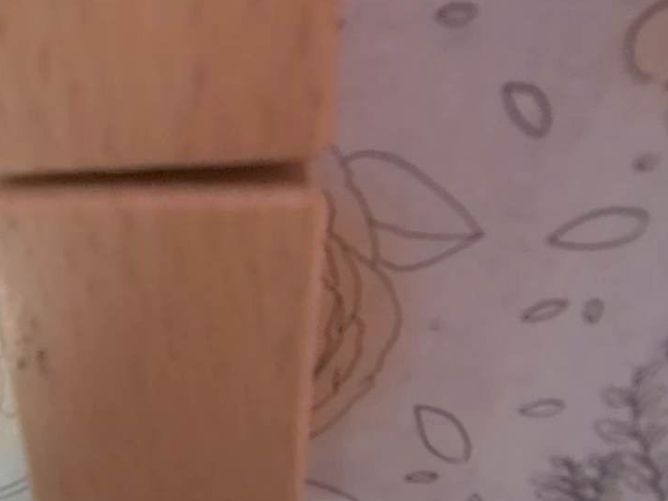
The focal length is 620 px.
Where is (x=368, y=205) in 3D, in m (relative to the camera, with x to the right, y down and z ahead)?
(0.003, -0.004, 0.069)

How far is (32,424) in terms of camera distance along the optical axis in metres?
0.056

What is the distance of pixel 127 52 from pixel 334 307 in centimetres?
3.7

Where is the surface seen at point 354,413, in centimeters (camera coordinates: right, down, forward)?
(0.2, 1.9, 7.9)

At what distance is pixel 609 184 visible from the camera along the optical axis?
0.071 metres

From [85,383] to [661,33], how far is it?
0.059 meters

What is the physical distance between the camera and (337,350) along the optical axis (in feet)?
0.246

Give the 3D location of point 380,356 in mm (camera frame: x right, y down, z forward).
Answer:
(5, 12, 76)

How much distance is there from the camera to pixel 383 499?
0.086m

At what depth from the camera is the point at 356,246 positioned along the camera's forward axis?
0.070 m

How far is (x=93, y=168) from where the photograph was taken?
4.7cm

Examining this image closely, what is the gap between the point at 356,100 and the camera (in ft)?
0.210

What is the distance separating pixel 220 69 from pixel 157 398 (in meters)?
0.029

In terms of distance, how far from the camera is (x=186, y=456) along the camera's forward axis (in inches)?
2.35

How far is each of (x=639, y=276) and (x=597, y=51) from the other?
2.3cm

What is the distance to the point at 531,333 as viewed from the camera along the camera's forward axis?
0.254ft
